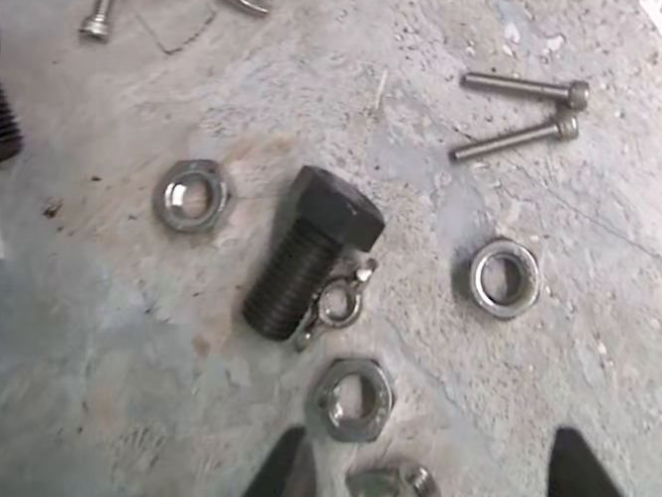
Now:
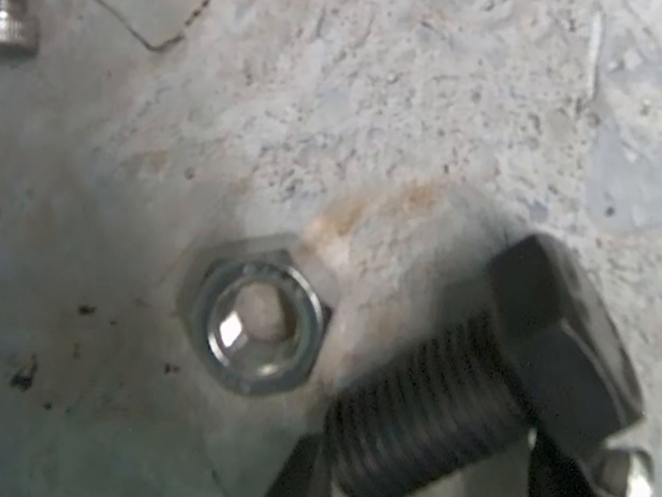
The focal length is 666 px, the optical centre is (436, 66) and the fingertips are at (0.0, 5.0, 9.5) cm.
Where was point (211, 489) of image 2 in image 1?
[136, 290]
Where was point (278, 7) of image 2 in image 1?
[232, 42]
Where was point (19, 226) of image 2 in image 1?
[73, 129]
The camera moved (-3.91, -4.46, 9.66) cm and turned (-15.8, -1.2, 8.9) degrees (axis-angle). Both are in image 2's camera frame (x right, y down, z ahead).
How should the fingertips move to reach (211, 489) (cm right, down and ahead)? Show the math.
In image 1: (136, 290)
Lens distortion: small
Without the rotation = (136, 290) rotated by (15.8, 1.2, -8.9) degrees = (192, 137)
Parallax in y = 137 - 489 = -352 px
Pixels from centre = 137 - 66 = 71 px
Depth = (focal length · move down - pixels from centre · move ahead) / parallax = (666 · (-4.46) - 71 · 9.66) / (-352) = (-2970.36 - 685.86) / (-352) = -3656.22 / (-352) = 10.4 cm
Right of the camera ≈ -3.5 cm
Down from the camera ≈ 6.2 cm
From the fingertips = (right, down, depth) - fingertips = (-3.5, 6.2, 10.4) - (0.0, 5.0, 9.5) = (-3.5, 1.2, 0.9) cm
Between the fingers? maybe
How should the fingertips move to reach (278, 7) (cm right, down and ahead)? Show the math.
In image 1: (232, 42)
Lens distortion: small
Without the rotation = (232, 42) rotated by (15.8, 1.2, -8.9) degrees = (223, -114)
Parallax in y = -114 - 7 = -121 px
Pixels from centre = -114 - 66 = -180 px
Depth = (focal length · move down - pixels from centre · move ahead) / parallax = (666 · (-4.46) - (-180) · 9.66) / (-121) = (-2970.36 - (-1738.8)) / (-121) = -1231.56 / (-121) = 10.2 cm
Right of the camera = (x - centre x) · depth / focal length = (278 - 436) · 10.2 / 666 = -2.4 cm
Down from the camera = (y - centre y) · depth / focal length = (7 - 66) · 10.2 / 666 = -0.9 cm
From the fingertips = (right, down, depth) - fingertips = (-2.4, -0.9, 10.2) - (0.0, 5.0, 9.5) = (-2.4, -5.9, 0.7) cm
Between the fingers? no
